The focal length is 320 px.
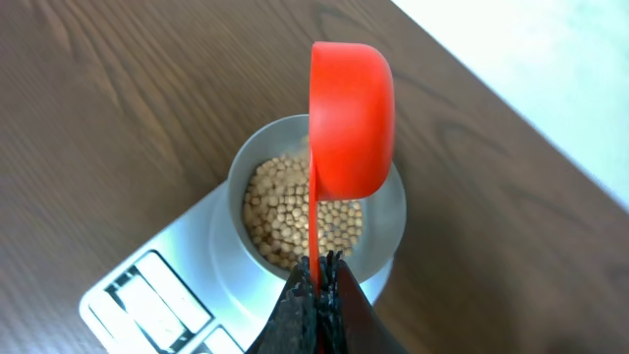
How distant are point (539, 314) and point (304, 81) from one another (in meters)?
0.33

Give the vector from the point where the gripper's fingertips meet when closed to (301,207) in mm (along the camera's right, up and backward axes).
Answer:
(-7, 11, -140)

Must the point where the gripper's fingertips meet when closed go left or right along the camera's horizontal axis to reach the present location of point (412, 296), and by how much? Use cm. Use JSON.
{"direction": "right", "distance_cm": 9.0}

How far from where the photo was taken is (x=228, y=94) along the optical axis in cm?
31.8

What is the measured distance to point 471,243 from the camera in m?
0.32

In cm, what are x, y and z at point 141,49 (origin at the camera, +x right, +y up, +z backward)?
(-17.0, 12.5, -31.5)

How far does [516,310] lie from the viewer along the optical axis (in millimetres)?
301

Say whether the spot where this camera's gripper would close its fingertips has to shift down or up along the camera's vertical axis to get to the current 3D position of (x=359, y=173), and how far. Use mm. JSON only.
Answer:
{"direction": "up", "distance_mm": 35}

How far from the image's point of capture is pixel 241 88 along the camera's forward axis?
0.32 m

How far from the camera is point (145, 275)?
0.742 feet

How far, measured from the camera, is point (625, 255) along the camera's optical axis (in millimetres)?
354

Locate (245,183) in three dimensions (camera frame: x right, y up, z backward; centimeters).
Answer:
(-4.7, -0.6, -22.6)

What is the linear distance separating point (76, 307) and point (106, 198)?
0.08 metres

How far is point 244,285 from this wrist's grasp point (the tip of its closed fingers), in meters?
0.14

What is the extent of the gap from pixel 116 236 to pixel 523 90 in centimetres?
45.1

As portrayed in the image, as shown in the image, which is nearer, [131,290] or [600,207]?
[131,290]

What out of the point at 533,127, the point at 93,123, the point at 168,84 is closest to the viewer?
the point at 93,123

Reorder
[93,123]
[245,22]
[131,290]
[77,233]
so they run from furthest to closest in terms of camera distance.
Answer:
[245,22], [93,123], [77,233], [131,290]

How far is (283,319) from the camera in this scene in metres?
0.07

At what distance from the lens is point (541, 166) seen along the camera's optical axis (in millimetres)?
375

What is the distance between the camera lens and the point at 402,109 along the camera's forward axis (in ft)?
1.18

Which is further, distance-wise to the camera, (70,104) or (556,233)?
(556,233)

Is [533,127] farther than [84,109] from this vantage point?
Yes

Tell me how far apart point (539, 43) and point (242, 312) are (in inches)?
15.44

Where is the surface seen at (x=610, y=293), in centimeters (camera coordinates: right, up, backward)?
(31.3, -12.4, -33.1)

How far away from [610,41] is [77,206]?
0.49 metres

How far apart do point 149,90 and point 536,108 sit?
430 millimetres
